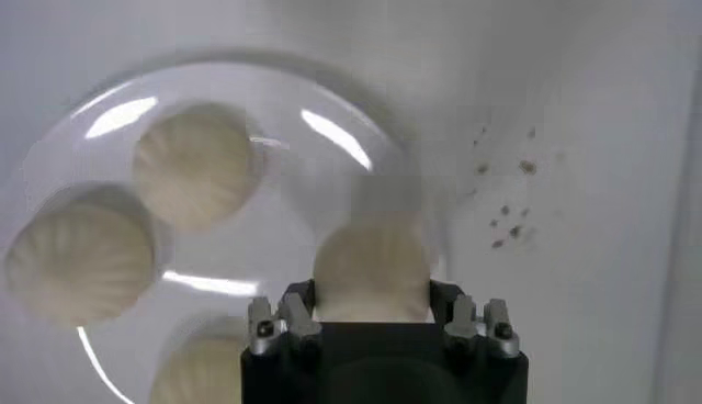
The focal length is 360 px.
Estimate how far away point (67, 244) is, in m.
0.223
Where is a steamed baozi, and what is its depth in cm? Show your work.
Location: (79, 260)
Edges: (64, 209), (94, 320)
Apparent size = √((94 − 64)² + (320 − 209)²) = 115 px
Real size ≈ 7.4 cm
Distance from the camera = focal length × real size / apparent size = 360 × 7.4 / 115 = 23.2 cm
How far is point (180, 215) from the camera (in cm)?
24.5
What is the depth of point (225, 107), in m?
0.263
